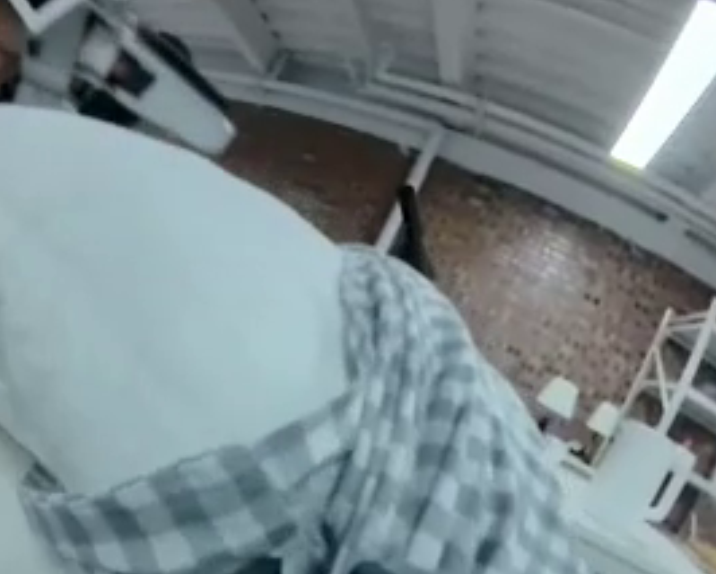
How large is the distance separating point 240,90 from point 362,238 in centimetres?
204.2

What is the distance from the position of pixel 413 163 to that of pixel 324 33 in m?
1.374

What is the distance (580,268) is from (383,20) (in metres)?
2.277

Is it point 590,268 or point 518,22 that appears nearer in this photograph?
point 518,22

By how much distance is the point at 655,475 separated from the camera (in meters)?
0.751

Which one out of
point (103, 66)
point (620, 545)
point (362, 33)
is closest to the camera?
point (103, 66)

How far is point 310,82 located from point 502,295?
261.5cm

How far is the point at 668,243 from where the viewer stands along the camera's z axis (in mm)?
2733

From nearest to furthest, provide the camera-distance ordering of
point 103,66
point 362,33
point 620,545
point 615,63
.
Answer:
1. point 103,66
2. point 620,545
3. point 615,63
4. point 362,33

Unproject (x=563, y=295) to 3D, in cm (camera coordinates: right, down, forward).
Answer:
(150.7, 2.4, 287.5)

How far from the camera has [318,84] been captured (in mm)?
3746

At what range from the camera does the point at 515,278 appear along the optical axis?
9.777 feet

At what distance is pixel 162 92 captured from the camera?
222mm

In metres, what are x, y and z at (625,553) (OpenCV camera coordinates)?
(0.540, 0.489, 0.616)

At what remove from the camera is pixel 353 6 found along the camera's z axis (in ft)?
8.241

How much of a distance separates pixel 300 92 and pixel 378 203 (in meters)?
1.274

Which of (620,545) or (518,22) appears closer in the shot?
(620,545)

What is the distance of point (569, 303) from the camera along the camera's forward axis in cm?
285.4

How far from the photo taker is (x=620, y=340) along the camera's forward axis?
8.900 ft

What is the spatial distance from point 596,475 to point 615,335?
232.3cm

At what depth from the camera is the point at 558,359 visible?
279.3 centimetres

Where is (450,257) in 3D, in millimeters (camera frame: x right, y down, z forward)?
(704, -232, 3120)

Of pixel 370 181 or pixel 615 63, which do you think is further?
pixel 370 181
